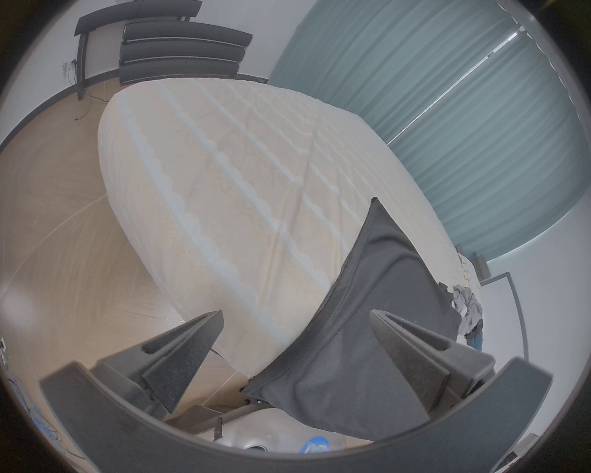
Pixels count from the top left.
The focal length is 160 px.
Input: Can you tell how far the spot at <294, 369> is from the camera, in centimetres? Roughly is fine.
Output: 13 centimetres
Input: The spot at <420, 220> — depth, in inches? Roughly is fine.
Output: 22 inches
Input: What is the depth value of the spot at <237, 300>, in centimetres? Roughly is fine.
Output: 13 centimetres
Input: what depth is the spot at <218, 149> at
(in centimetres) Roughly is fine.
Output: 18 centimetres
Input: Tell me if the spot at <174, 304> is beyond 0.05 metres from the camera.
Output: yes
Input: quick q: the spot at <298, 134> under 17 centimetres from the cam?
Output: no
